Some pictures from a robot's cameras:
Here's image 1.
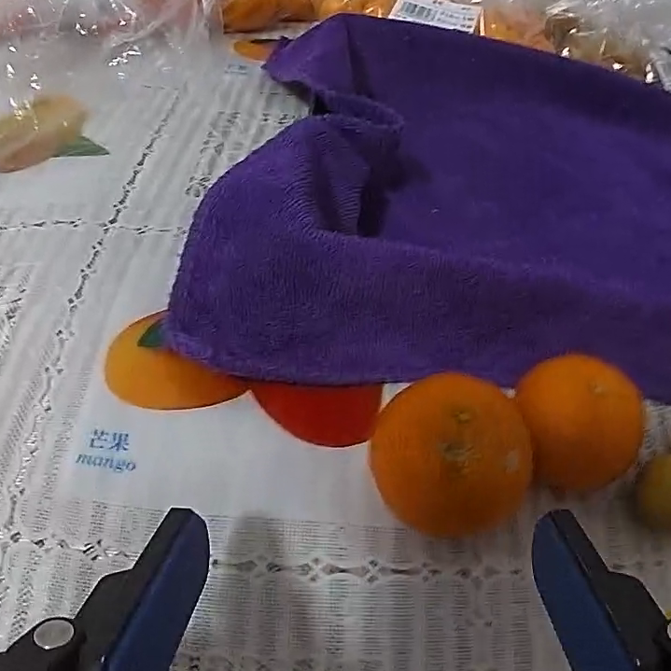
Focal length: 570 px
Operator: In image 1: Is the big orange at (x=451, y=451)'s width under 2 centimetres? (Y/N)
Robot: N.
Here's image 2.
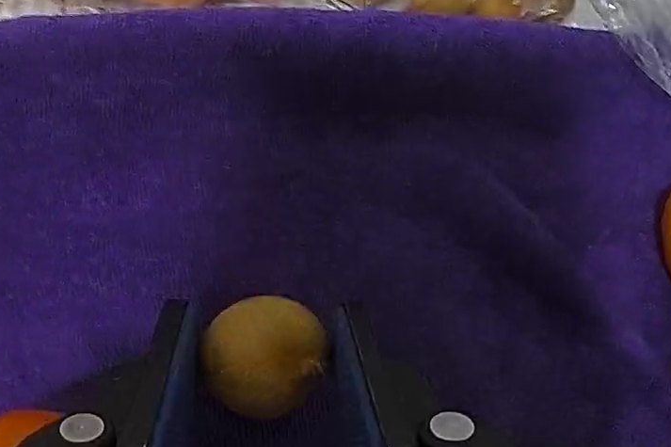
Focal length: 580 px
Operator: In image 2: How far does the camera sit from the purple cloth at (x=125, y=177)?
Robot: Approximately 15.0 centimetres.
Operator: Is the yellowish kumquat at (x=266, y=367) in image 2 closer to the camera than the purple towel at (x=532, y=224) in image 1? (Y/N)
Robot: Y.
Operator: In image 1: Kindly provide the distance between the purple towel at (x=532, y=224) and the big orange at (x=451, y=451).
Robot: Approximately 13.7 centimetres.
